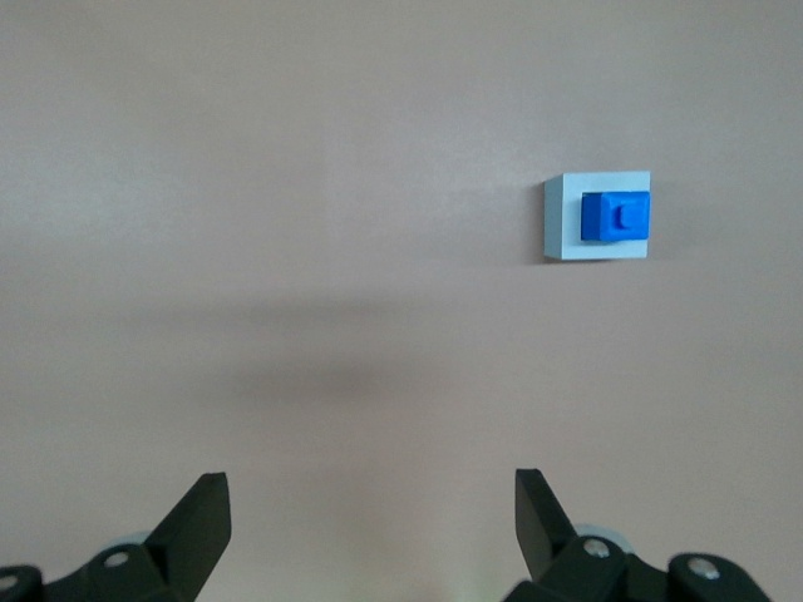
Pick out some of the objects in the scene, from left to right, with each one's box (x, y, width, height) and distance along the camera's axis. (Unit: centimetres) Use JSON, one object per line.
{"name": "light blue box", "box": [545, 172, 106, 89], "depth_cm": 50.8}
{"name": "blue block", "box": [581, 191, 69, 51], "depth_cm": 45.4}

